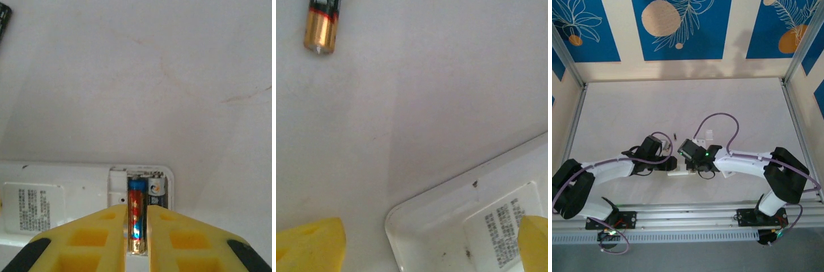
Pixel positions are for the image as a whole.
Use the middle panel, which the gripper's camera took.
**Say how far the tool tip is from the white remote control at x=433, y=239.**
0.6 cm

